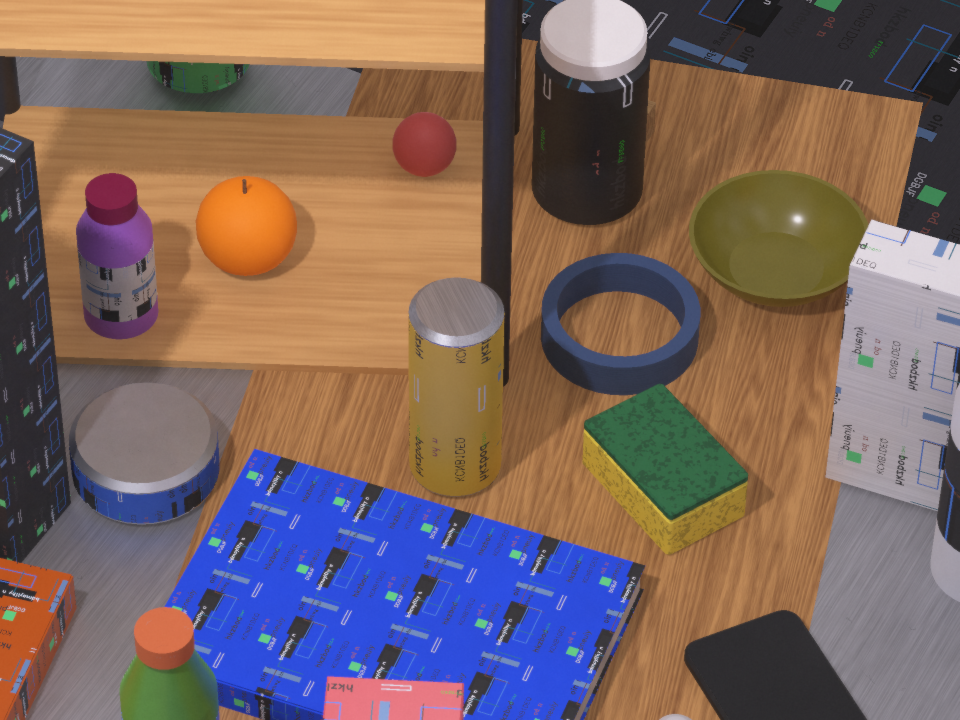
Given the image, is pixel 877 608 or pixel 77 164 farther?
pixel 77 164

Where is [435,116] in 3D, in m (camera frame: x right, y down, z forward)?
(-0.027, -0.150, 2.367)

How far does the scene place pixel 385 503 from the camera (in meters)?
2.181

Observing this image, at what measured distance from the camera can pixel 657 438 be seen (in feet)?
7.206

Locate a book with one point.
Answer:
[395,599]

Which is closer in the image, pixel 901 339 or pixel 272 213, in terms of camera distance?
pixel 901 339

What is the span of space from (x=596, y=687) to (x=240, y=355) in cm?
31.9

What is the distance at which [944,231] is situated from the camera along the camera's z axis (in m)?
3.456

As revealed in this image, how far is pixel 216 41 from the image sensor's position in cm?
210.4

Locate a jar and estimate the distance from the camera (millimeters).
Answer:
(590, 111), 2287 millimeters

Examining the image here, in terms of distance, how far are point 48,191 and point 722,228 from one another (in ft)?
1.361

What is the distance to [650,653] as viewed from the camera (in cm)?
213.7

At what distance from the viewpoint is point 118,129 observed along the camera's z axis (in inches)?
94.91

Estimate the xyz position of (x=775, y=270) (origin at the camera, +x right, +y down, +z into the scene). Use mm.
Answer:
(179, -54, 2335)

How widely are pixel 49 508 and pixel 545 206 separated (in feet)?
1.247

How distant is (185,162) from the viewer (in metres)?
2.391

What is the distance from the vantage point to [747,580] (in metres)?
2.174

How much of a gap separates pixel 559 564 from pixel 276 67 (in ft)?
1.525
